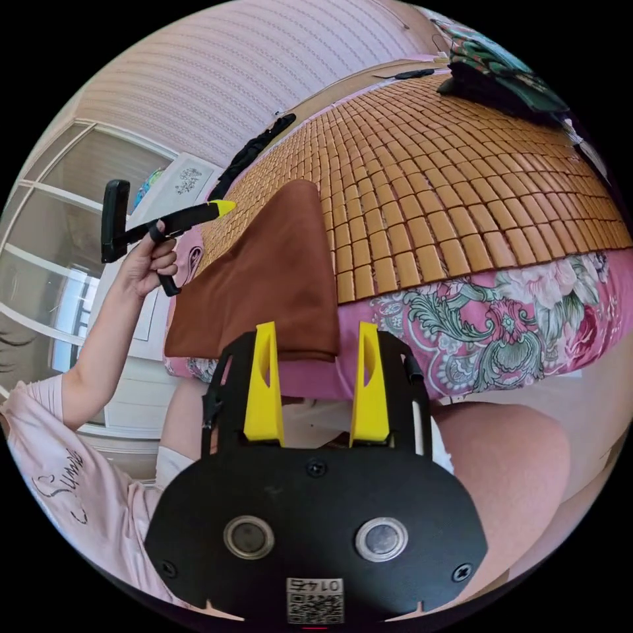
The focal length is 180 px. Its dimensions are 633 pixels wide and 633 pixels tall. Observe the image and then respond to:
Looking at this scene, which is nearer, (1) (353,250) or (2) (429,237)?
(2) (429,237)

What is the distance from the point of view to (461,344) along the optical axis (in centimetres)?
13.2

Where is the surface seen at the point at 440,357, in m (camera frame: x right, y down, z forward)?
(0.112, 0.031, 0.143)

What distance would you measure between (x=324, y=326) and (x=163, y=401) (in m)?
1.487

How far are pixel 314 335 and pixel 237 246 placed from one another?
12.16 inches

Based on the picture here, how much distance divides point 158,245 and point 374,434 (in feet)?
1.154

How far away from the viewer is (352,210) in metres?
0.233

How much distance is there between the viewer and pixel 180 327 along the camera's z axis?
0.481 metres

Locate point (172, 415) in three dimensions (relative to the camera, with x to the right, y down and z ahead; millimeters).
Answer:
(-417, 264, 392)

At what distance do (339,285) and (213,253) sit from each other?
0.590 metres

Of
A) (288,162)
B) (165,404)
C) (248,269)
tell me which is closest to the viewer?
(248,269)

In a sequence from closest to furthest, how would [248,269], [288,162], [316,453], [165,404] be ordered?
[316,453] → [248,269] → [288,162] → [165,404]

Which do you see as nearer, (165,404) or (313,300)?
(313,300)

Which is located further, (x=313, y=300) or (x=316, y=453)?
(x=313, y=300)

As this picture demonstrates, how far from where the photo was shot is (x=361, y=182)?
0.232 m

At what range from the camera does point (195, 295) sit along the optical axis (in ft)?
1.520

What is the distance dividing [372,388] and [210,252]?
2.505 ft

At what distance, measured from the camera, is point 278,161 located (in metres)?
0.484

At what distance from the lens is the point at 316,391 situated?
9.17 inches

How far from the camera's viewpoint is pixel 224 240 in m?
0.540

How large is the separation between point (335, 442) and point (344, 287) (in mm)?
696

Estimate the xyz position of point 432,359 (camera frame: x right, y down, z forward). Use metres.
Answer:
(0.106, 0.033, 0.147)

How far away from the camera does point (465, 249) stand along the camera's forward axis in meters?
0.135
